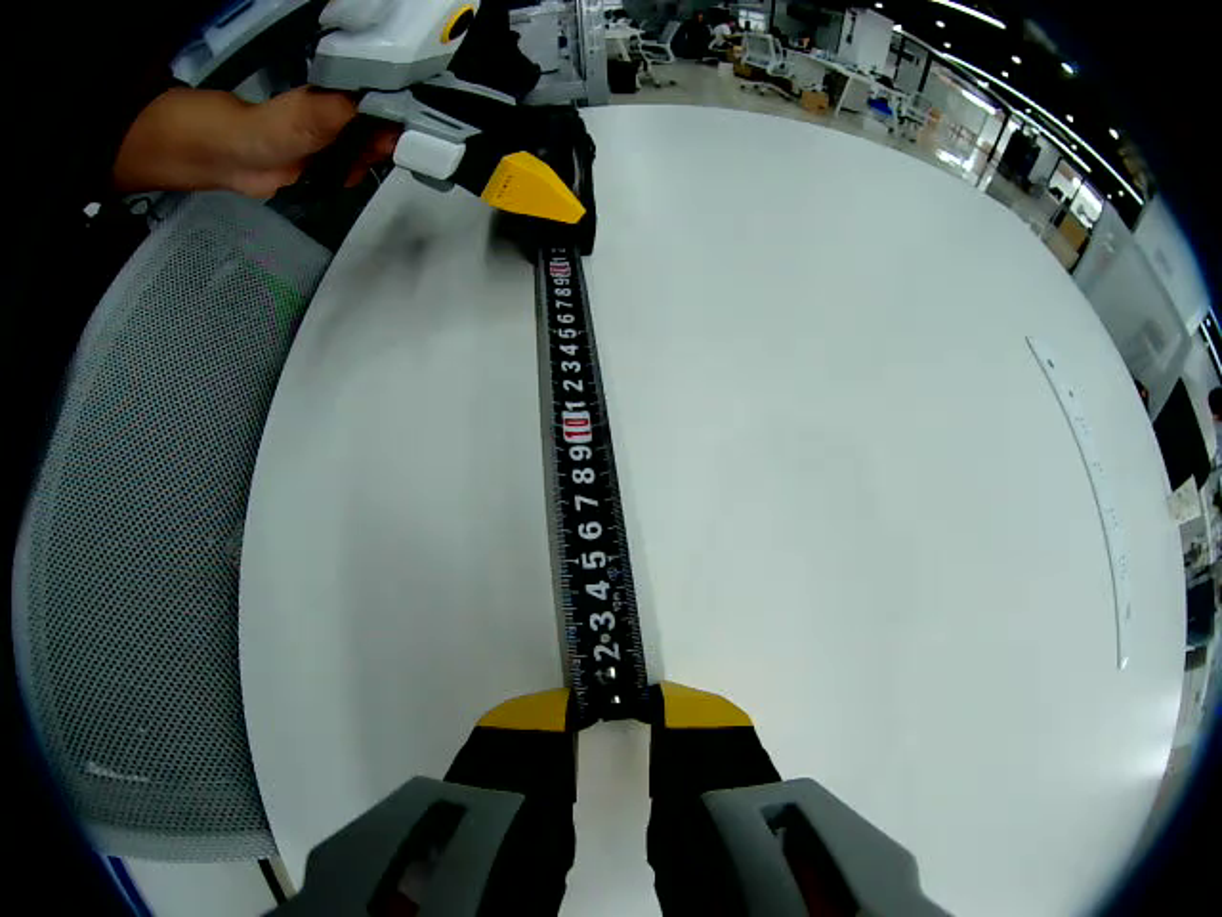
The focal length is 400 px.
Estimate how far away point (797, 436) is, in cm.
15.4
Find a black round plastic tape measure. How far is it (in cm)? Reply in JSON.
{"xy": [596, 591], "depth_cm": 11.6}
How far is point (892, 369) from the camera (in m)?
0.17
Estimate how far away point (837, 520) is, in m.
0.14
